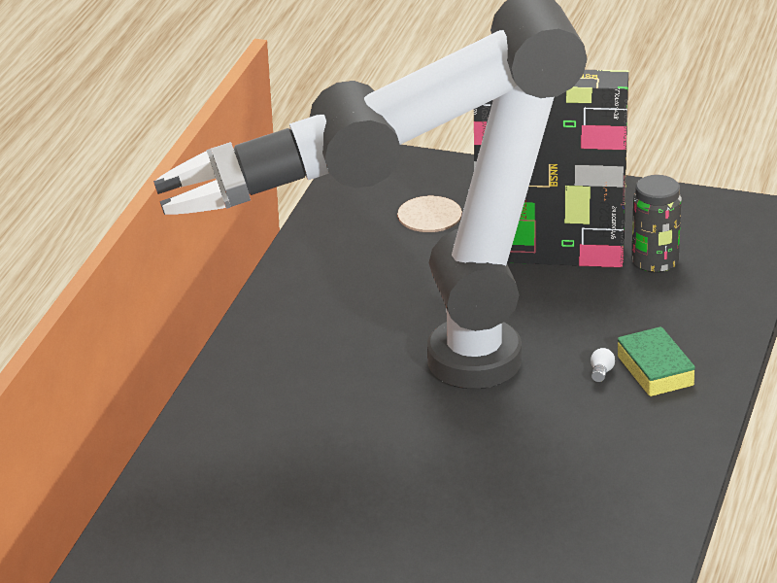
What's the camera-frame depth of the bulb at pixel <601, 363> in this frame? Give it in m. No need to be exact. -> 3.1
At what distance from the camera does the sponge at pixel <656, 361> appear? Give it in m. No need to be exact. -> 3.1
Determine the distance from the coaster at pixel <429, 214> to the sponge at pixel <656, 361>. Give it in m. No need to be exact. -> 0.5
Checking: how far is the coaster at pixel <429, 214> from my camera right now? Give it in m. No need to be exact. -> 3.4
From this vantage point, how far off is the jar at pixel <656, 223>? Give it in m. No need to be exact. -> 3.2
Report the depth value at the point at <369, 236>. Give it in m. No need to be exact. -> 3.4
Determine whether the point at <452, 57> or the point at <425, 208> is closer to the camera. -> point at <452, 57>
